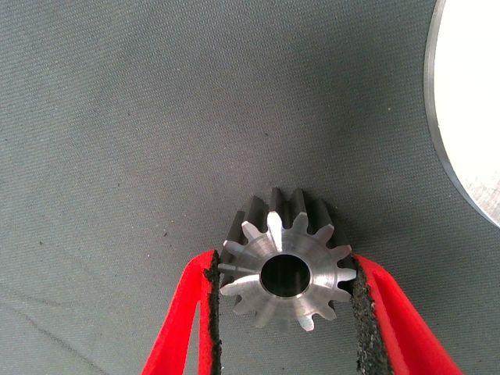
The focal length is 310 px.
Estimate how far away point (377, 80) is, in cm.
9.6
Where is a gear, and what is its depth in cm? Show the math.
Location: (282, 269)
Endpoints: (222, 253), (336, 262)
Size in pixels = √((336 − 222)² + (262 − 253)²) = 114 px
Real size ≈ 3.3 cm
Distance from the camera = focal length × real size ÷ size in pixels = 310 × 3.3 ÷ 114 = 9.0 cm
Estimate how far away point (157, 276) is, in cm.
12.4
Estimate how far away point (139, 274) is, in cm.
12.4
